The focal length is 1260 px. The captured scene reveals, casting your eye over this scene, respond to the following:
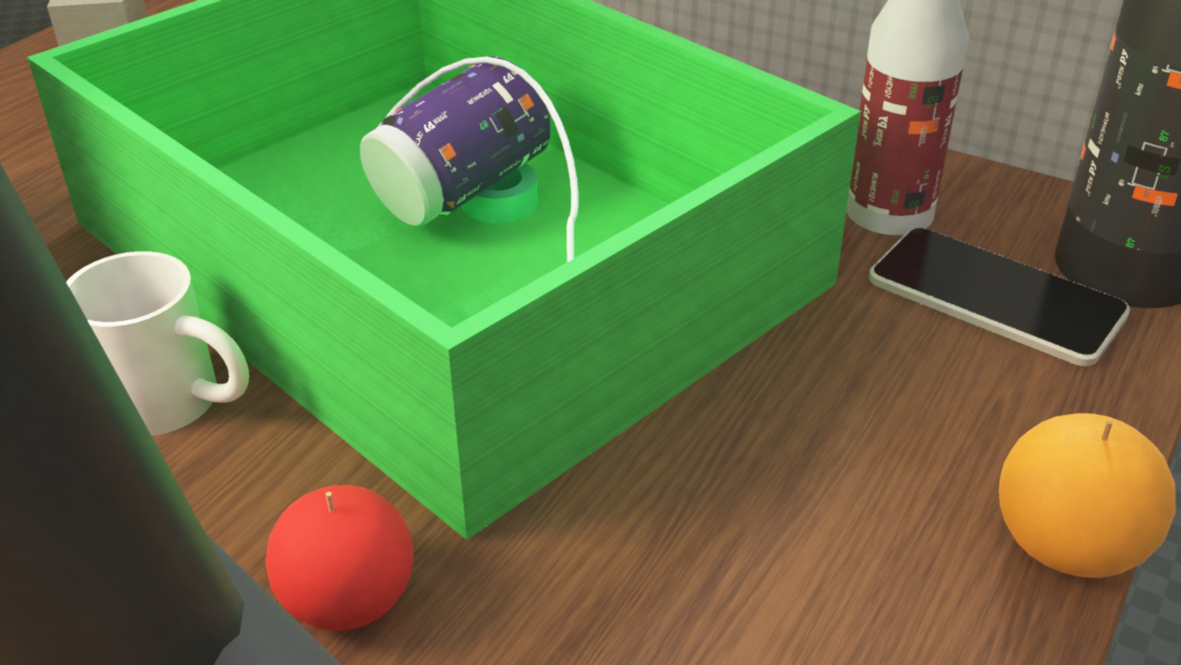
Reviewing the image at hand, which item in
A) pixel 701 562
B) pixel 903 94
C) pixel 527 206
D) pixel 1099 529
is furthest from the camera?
pixel 527 206

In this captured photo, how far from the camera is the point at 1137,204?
0.721m

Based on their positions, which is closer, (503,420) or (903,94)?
(503,420)

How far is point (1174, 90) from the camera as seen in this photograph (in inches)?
26.62

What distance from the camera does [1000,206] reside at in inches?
33.42

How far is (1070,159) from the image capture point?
1.178 meters

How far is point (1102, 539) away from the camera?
21.78 inches

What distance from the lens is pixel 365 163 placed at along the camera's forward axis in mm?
794

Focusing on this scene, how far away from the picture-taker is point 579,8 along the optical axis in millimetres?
821

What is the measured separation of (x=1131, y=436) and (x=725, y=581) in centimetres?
19.6

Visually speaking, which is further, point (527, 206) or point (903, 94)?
point (527, 206)

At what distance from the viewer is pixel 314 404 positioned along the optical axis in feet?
2.229

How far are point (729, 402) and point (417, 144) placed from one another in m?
0.246

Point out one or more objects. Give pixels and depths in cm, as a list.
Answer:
- mug [159,339]: 64.3 cm

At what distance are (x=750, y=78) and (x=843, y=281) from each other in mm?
141

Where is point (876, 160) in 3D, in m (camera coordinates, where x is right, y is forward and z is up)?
(0.181, 0.796, 0.109)

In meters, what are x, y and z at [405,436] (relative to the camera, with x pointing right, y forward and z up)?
(-0.090, 0.613, -0.051)

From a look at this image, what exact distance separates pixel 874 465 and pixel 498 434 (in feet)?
0.662
